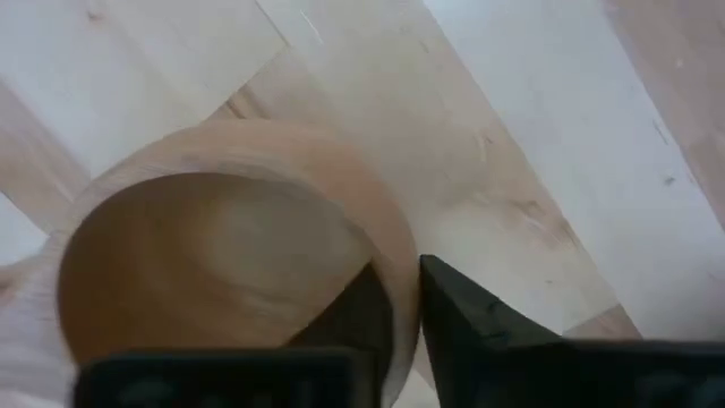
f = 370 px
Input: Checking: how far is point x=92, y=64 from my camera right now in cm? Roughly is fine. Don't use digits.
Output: Thirteen centimetres.
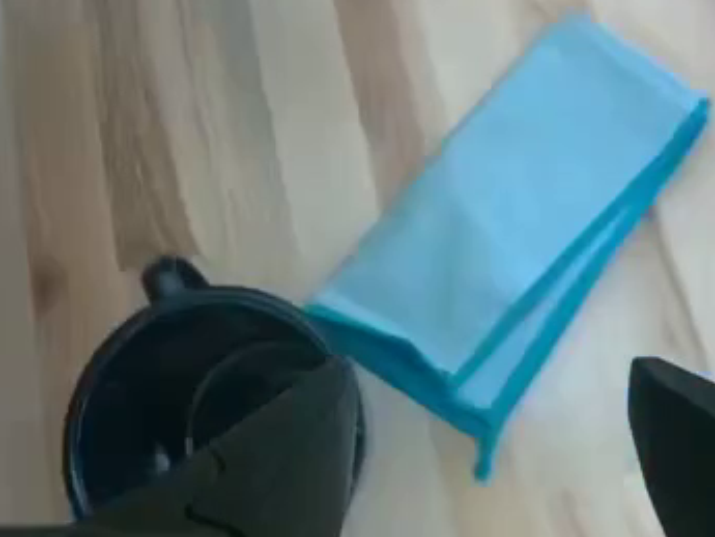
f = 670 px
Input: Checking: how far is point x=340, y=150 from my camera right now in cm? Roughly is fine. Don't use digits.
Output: Thirty-four centimetres.
